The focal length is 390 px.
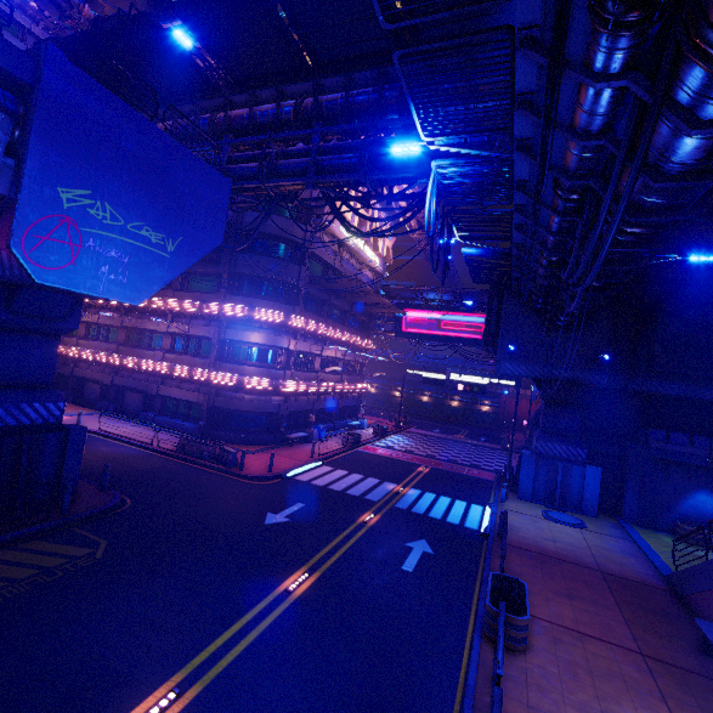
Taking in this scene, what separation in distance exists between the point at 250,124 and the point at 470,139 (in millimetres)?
12516

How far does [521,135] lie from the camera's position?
8928 mm

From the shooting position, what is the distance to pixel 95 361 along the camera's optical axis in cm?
3164

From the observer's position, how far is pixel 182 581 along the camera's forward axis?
10.7 m

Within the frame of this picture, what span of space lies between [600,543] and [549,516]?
2.71m

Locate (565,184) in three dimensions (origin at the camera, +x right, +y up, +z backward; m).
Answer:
(4.95, 4.11, -9.28)

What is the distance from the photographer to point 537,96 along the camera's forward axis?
7.76 m

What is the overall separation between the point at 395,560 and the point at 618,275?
12.1m

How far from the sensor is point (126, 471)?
18539 mm

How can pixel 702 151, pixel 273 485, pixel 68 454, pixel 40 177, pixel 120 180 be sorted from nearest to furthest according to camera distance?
pixel 702 151 < pixel 40 177 < pixel 120 180 < pixel 68 454 < pixel 273 485

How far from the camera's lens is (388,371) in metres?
71.7

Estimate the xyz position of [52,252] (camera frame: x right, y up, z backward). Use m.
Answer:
(-8.41, 2.90, -10.48)

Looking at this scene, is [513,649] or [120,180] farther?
[120,180]

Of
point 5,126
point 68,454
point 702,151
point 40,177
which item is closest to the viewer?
point 702,151

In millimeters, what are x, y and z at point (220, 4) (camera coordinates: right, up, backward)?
(-5110, 13195, -14144)

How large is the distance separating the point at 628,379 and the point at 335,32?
22.9m

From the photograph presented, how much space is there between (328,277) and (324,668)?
78.8 ft

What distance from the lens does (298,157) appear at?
59.9 feet

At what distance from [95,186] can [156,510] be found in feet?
37.8

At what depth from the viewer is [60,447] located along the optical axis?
1367cm

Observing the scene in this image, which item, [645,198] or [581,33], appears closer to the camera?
[581,33]

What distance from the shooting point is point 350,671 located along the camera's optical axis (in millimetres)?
8521
